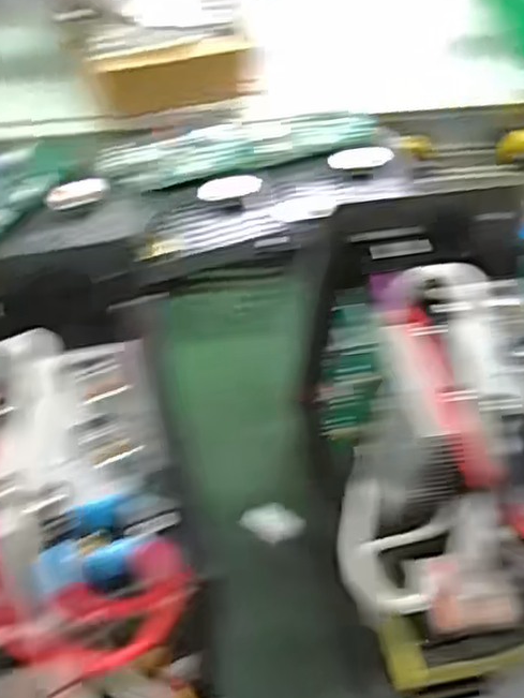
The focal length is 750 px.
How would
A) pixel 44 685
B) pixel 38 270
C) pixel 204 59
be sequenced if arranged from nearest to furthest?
pixel 44 685, pixel 38 270, pixel 204 59

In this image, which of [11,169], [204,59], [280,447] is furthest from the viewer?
[204,59]

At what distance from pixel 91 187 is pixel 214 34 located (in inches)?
7.81

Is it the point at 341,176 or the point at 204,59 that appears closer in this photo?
the point at 341,176

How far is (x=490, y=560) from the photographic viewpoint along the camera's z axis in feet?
1.112

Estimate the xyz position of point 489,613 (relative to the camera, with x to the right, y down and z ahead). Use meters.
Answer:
(0.100, 0.117, 0.336)

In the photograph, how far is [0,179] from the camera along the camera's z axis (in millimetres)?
562

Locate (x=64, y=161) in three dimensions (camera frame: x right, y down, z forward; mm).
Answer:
(-154, -147, 586)

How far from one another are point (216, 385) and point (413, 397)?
6.18 inches

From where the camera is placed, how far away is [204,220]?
1.833 feet

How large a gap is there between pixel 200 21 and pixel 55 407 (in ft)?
1.613

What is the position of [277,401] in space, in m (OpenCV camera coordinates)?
(0.009, 0.032, 0.456)

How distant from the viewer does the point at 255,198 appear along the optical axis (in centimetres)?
57.8

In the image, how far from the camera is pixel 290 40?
763 millimetres

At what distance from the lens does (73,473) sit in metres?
0.292

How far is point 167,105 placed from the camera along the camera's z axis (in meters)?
0.671

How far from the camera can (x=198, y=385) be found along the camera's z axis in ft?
1.482

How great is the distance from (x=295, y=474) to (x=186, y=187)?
0.258 metres

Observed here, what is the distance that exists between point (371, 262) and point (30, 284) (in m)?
0.155

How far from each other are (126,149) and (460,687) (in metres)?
0.442

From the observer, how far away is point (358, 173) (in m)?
0.603

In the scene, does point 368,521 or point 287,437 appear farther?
point 287,437

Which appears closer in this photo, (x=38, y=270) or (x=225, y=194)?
(x=38, y=270)
